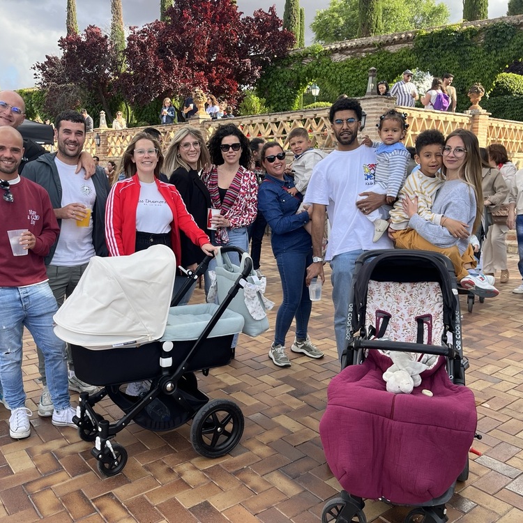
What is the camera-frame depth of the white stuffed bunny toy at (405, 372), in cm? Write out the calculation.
Edges: (387, 368), (428, 368)
Physical size across the view ≈ 19.8 cm
Size in the image = 428 - 387 = 41 px
Focal length ≈ 520 px
Distance = focal length * physical size / size in the image = 520 * 19.8 / 41 = 251.1 cm
